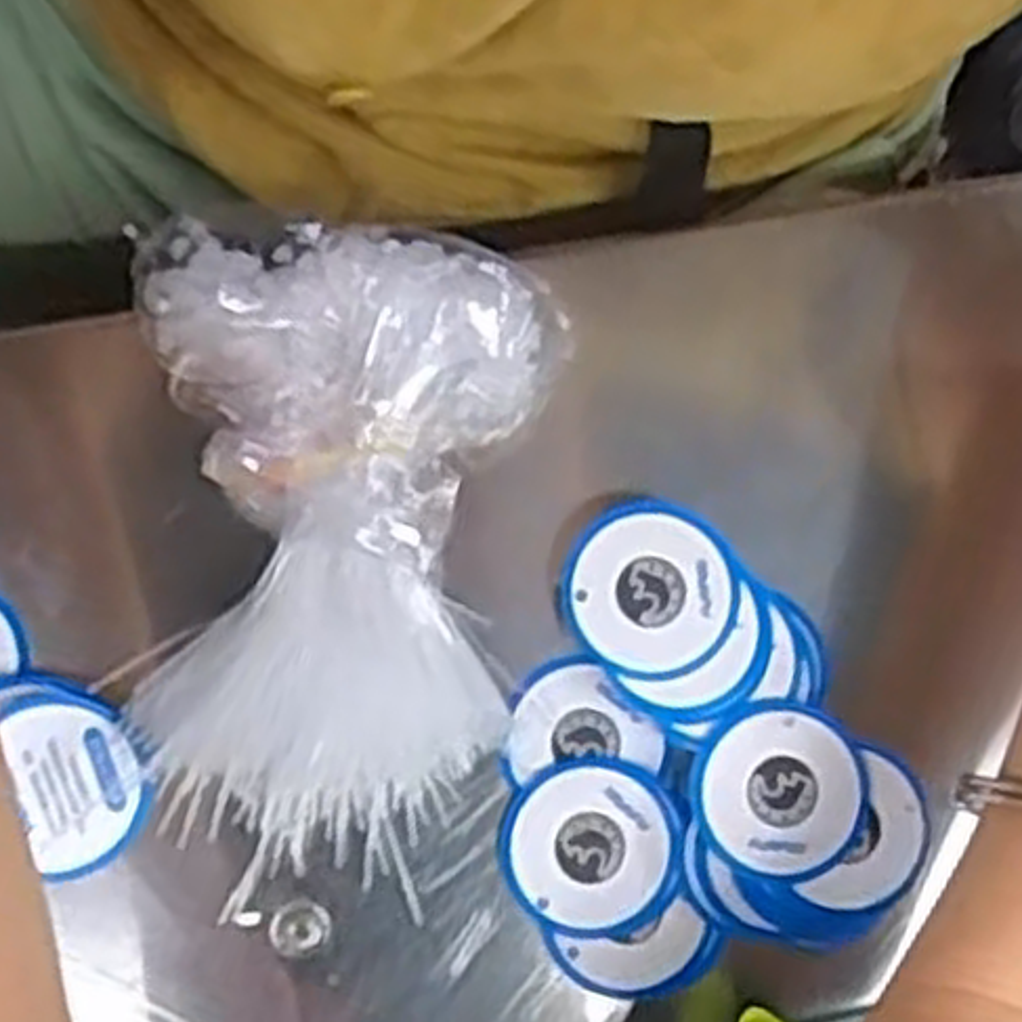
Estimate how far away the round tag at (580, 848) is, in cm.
44.3
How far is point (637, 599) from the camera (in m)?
0.43
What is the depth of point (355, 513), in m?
0.40
